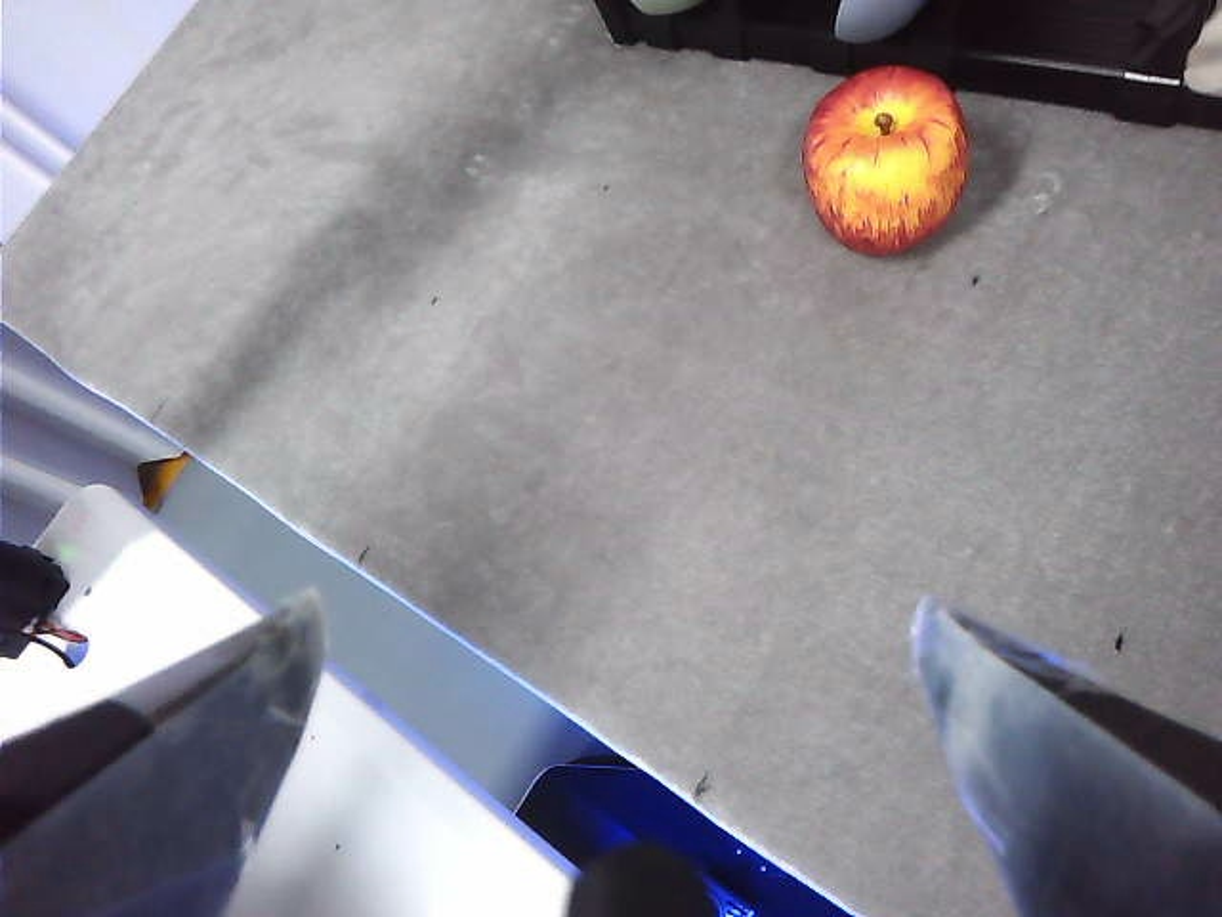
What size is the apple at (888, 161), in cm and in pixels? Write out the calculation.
Real size ≈ 7.6 cm
Opposite edges: (859, 73), (916, 243)
Size in pixels = sqrt((916 - 859)^2 + (243 - 73)^2) = 179 px
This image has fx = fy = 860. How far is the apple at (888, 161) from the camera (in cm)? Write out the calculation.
Distance = focal length * real size / size in pixels = 860 * 7.6 / 179 = 36.5 cm
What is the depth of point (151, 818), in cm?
8.9
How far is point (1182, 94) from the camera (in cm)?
36.2
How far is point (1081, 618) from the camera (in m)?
0.31
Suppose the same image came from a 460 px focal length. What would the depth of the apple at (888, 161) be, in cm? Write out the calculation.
Distance = focal length * real size / size in pixels = 460 * 7.6 / 179 = 19.5 cm
